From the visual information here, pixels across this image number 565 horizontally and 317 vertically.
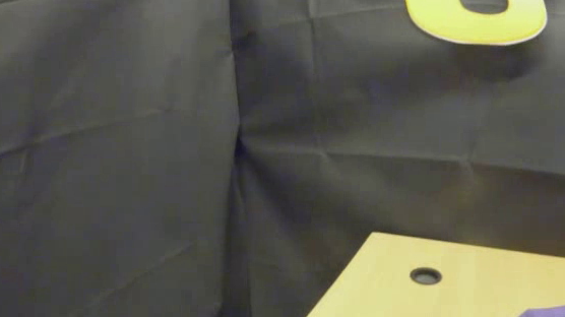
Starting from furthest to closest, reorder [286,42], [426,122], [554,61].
[286,42], [426,122], [554,61]

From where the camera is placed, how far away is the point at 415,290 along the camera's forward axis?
0.459 metres

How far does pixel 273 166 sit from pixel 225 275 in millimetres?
406

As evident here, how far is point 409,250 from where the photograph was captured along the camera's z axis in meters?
0.612

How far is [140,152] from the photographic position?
73.3 centimetres

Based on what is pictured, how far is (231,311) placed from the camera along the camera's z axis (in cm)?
91.4

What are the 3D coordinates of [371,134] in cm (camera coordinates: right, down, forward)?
(20.7, -7.0, 75.2)

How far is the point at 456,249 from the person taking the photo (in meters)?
0.595

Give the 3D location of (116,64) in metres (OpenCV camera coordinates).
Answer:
(-0.396, -0.284, 0.692)

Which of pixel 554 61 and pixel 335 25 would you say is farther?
pixel 335 25

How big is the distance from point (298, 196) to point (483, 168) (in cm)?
49.3

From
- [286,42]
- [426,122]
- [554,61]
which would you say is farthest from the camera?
[286,42]

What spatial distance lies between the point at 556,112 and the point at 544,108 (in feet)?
0.089

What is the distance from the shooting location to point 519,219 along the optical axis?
539 mm

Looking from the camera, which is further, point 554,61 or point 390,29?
point 390,29

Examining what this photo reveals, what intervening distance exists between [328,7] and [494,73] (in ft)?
1.528

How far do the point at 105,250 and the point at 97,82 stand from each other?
16.87 inches

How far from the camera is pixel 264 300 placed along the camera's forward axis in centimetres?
100.6

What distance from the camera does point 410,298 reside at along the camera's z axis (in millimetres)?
437

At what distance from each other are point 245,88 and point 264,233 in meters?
0.505

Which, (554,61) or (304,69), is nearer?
(554,61)

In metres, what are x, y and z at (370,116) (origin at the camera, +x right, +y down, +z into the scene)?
(0.203, -0.120, 0.751)

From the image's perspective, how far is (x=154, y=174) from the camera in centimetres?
75.8
